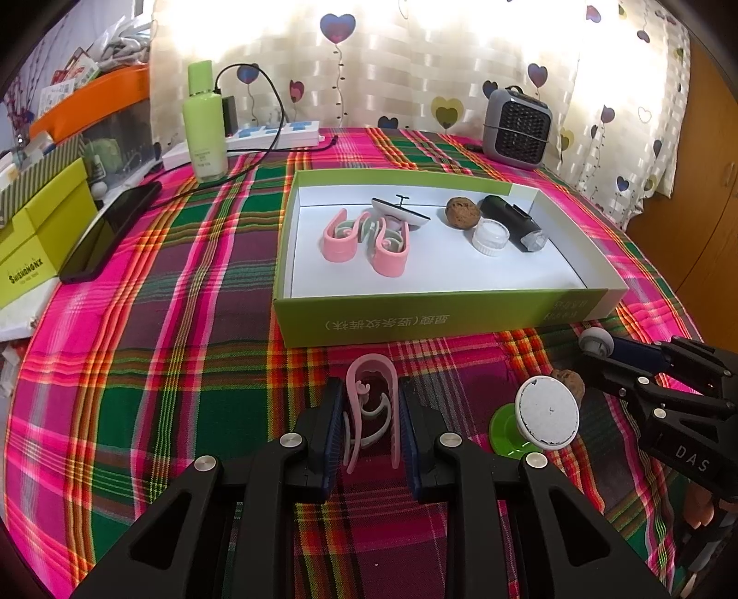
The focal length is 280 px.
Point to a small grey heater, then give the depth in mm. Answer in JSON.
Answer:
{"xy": [518, 126], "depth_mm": 329}

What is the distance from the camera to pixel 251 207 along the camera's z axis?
0.229m

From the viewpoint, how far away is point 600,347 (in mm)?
129

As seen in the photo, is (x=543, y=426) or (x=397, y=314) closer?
(x=543, y=426)

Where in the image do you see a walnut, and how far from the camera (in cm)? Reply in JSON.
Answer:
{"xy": [462, 211], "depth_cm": 20.9}

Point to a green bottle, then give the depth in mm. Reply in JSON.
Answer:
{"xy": [205, 133], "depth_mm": 229}

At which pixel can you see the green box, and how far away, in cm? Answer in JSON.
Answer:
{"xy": [437, 317], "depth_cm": 13.4}

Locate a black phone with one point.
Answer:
(110, 229)

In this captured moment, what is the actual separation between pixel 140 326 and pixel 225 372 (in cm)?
7.9

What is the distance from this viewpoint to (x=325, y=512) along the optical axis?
0.093 meters

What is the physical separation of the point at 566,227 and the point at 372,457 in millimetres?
249

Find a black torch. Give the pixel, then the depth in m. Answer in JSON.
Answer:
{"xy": [511, 220], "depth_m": 0.214}

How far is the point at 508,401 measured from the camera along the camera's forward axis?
12.9cm

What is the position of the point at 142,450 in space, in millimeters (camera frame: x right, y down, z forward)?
(-112, 67, 94)

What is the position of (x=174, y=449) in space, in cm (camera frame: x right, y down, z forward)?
(-9.2, 6.4, 10.0)

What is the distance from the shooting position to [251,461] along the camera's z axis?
70 millimetres

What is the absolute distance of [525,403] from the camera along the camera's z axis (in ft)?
0.317

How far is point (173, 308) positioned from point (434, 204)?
22.8 centimetres

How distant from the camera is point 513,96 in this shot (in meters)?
0.296

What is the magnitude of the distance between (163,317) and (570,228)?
1.079ft

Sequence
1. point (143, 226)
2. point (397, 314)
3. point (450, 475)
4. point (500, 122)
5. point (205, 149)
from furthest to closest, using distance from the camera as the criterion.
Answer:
point (500, 122) > point (205, 149) > point (143, 226) > point (397, 314) > point (450, 475)

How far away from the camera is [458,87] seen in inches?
16.58
